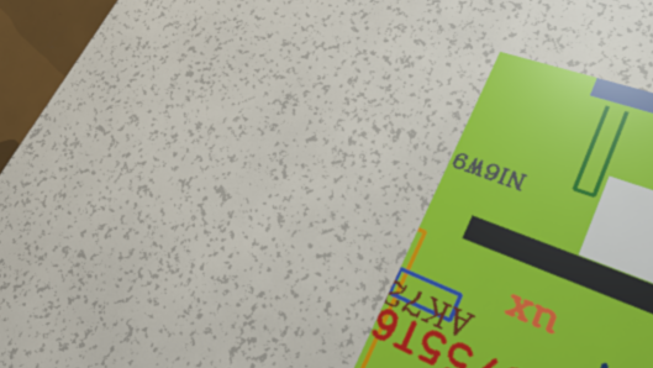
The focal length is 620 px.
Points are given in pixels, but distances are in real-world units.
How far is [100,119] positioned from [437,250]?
0.582 ft

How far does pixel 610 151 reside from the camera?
0.656ft

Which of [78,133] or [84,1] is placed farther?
[84,1]

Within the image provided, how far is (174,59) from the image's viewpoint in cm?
29.5

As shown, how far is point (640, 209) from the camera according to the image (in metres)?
0.191

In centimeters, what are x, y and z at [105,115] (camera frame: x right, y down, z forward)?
(-10.4, -3.2, 29.4)

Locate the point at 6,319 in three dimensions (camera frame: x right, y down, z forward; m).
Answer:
(-0.137, 0.058, 0.267)

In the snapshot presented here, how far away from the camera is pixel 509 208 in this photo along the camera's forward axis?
0.663ft

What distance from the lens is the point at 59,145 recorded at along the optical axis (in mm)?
295

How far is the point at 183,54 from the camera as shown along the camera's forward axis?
0.968 feet

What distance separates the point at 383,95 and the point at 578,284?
11.1 cm

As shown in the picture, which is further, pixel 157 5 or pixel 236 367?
pixel 157 5

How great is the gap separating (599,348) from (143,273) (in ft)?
0.570

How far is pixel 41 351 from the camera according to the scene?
25.7 cm

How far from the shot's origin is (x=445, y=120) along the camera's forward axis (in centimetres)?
24.7

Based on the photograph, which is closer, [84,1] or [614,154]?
[614,154]

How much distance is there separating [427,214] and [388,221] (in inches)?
1.24
